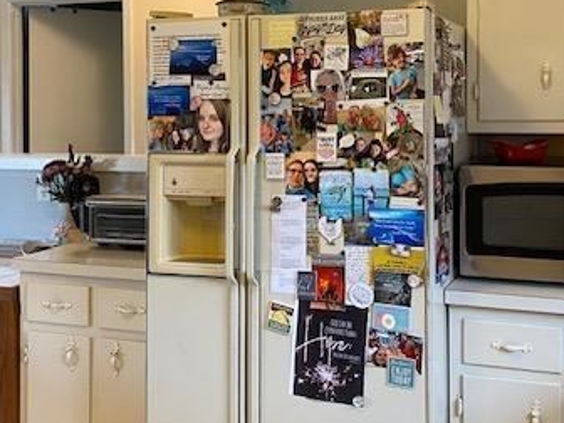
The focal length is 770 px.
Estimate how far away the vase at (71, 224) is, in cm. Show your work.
Opposite edges: (63, 205), (82, 243)
Actual size ≈ 17.6 cm
Size in pixels = √((82 - 63)² + (243 - 205)²) = 42 px
Distance from the camera = focal length · actual size / size in pixels = 770 · 17.6 / 42 = 322.7 cm
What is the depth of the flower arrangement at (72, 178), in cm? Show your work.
Opposite edges: (48, 194), (92, 157)
Actual size ≈ 23.8 cm
Size in pixels = √((92 - 48)² + (194 - 157)²) = 57 px
Distance from the camera = focal length · actual size / size in pixels = 770 · 23.8 / 57 = 321.5 cm
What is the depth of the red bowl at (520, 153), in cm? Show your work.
Opposite edges: (494, 151), (547, 152)
Actual size ≈ 17.1 cm
Size in pixels = √((547 - 494)² + (152 - 151)²) = 53 px
Distance from the camera = focal length · actual size / size in pixels = 770 · 17.1 / 53 = 248.4 cm
